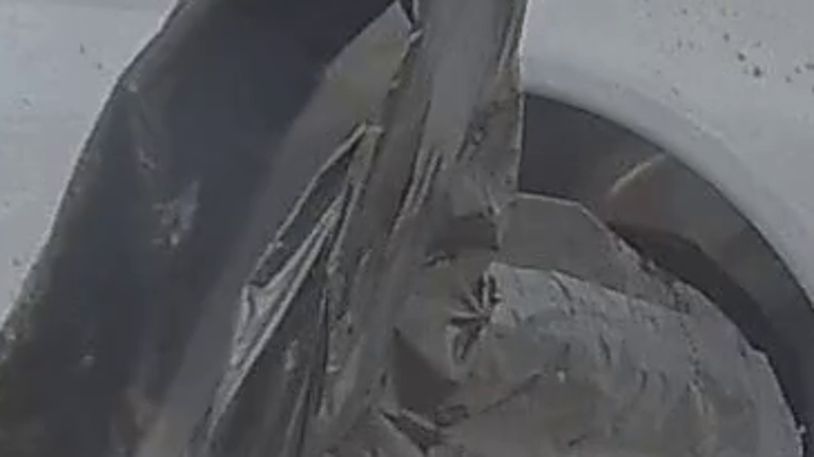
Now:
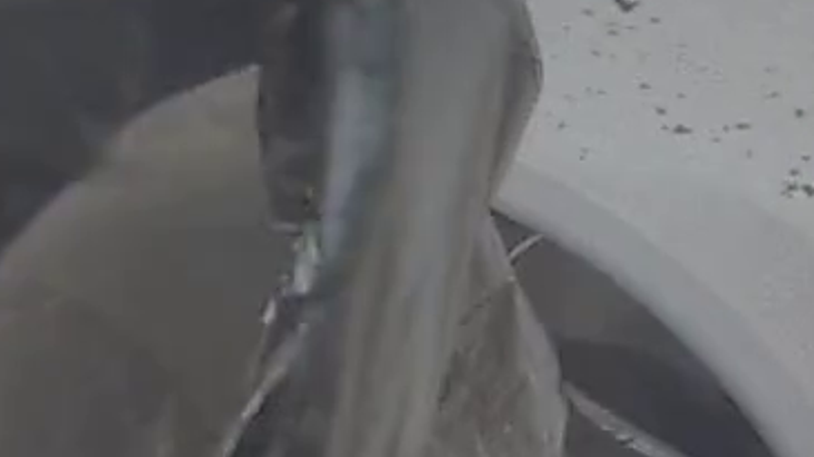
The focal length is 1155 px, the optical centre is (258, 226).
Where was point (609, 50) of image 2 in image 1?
[695, 7]
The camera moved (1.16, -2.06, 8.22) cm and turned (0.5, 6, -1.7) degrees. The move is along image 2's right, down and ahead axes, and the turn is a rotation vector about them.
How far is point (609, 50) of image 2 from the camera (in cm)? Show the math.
Match in image 1: (695, 7)
Lens distortion: too large to triangulate
Estimated depth ≈ 40.5 cm
